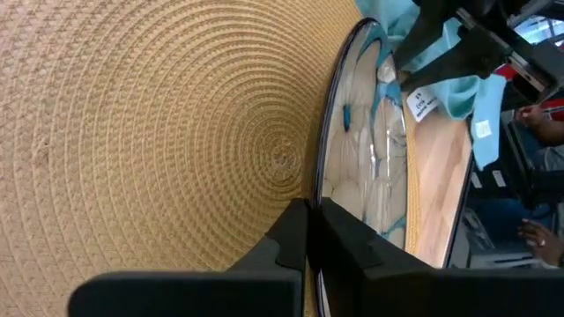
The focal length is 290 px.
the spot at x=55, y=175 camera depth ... 5 inches
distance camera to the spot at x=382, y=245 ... 3 inches
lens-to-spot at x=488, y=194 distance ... 24 inches
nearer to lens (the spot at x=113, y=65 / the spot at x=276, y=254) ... The spot at x=276, y=254
